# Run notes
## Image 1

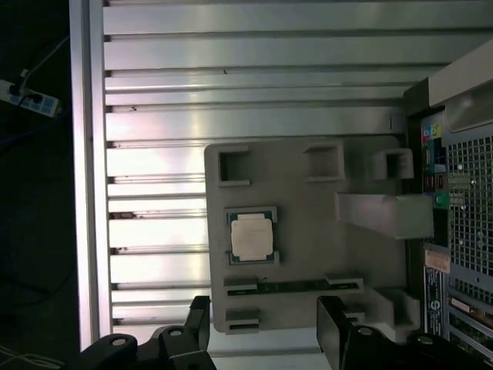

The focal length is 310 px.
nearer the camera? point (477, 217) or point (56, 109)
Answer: point (477, 217)
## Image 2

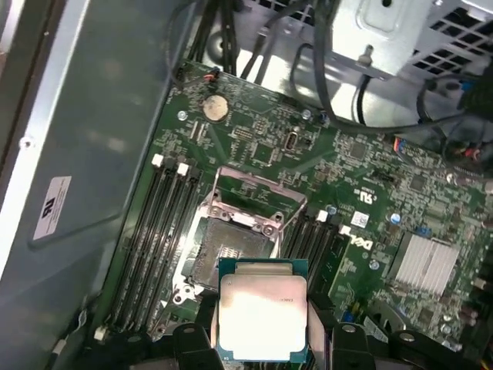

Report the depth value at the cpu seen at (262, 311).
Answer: 14.9 centimetres
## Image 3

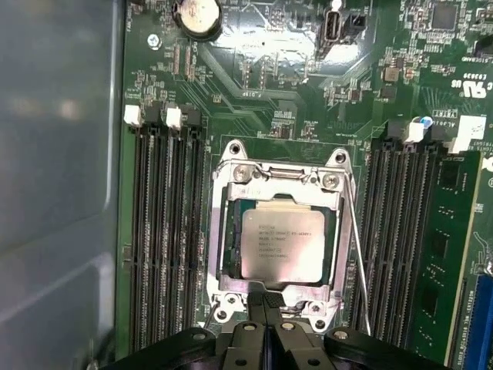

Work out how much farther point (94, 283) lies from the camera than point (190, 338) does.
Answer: 6.3 centimetres
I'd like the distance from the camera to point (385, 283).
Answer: 16.8 centimetres
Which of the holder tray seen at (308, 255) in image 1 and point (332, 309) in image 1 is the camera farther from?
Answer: the holder tray seen at (308, 255) in image 1
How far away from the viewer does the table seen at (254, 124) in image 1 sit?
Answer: 33.9 centimetres
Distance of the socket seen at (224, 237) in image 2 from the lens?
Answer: 25.3 centimetres
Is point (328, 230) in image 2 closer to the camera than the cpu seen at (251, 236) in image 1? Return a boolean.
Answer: true
